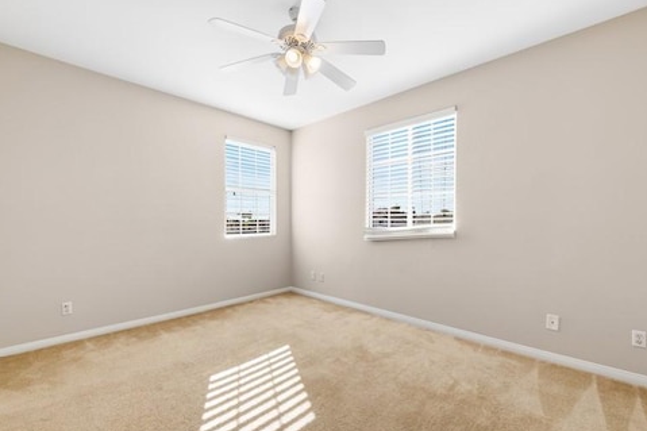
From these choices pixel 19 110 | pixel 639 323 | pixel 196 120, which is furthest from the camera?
pixel 196 120

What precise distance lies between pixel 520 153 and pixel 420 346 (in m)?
1.94

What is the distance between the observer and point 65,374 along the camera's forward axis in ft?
8.24

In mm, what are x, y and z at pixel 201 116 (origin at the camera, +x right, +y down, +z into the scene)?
(-1515, -1237, 4191)

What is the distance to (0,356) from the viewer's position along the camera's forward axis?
2.83 metres

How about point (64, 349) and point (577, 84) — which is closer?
point (577, 84)

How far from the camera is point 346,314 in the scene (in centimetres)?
399

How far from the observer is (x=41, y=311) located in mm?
3028

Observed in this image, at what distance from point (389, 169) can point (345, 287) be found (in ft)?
5.44

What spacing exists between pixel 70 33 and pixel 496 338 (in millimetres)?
4419

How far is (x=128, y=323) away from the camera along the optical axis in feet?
11.7

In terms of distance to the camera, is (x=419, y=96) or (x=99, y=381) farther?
(x=419, y=96)

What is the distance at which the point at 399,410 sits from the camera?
1973 mm

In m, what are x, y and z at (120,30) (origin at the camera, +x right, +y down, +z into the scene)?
(-1.58, -1.45, 2.65)

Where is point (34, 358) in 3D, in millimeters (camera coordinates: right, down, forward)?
(-2375, 1184, 2788)

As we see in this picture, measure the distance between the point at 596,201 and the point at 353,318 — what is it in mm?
2588

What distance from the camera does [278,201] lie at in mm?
5086

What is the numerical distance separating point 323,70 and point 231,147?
2.43 metres

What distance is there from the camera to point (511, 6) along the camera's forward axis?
88.0 inches

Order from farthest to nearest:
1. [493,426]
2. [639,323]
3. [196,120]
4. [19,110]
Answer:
[196,120]
[19,110]
[639,323]
[493,426]

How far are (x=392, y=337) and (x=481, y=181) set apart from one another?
1737 millimetres

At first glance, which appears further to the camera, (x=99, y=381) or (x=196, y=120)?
(x=196, y=120)

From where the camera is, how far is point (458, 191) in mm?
3226
